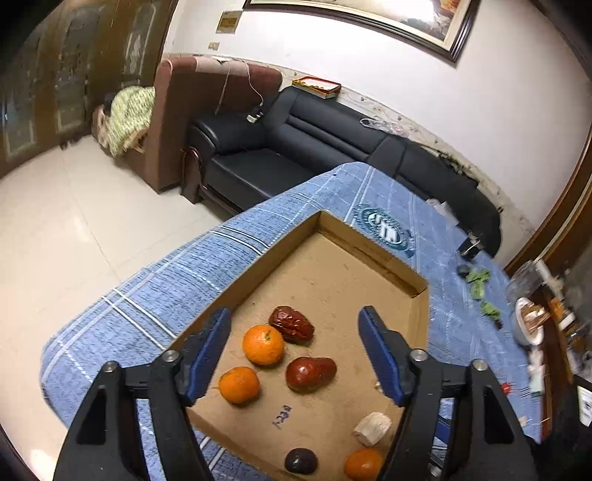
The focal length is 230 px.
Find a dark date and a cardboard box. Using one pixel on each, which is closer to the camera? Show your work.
Dark date: at (286, 319), depth ≈ 19.9 cm
Cardboard box: at (323, 269), depth ≈ 29.4 cm
Compare the depths: 19.9 < 29.4
Closer to the camera: dark date
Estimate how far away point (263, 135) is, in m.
1.400
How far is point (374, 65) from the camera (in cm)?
113.5
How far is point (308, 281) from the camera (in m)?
0.270
